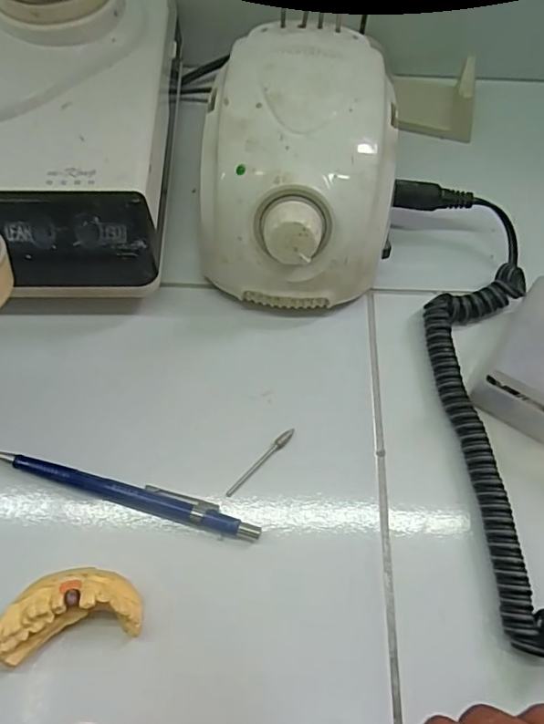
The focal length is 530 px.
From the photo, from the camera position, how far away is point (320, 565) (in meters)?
0.24

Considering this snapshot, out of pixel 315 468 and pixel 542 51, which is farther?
pixel 542 51

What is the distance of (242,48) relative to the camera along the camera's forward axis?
0.926ft

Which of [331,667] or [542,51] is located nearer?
[331,667]

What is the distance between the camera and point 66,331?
298mm

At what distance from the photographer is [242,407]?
27.6 cm

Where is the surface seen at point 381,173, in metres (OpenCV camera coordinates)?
(0.054, -0.094, 0.266)

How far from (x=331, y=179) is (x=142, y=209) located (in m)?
0.09

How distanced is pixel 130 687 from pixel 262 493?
3.79 inches

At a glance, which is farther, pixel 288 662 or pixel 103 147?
pixel 103 147

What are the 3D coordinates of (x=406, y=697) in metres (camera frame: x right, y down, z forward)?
(0.056, 0.139, 0.221)

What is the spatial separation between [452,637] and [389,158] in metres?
0.23

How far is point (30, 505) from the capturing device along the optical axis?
0.827 ft

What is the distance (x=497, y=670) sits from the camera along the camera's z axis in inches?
8.77

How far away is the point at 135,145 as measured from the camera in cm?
26.5

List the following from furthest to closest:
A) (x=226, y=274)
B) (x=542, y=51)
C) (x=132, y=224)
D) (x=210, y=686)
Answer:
(x=542, y=51) → (x=226, y=274) → (x=132, y=224) → (x=210, y=686)

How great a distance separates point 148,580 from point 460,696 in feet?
0.46

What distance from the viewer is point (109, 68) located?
0.29 metres

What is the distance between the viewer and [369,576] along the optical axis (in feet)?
0.79

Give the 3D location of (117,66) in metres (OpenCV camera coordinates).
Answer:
(-0.084, -0.161, 0.290)

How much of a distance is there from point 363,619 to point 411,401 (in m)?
0.11

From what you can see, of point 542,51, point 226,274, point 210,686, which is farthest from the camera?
point 542,51

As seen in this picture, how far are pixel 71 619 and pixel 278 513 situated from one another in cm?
9.9
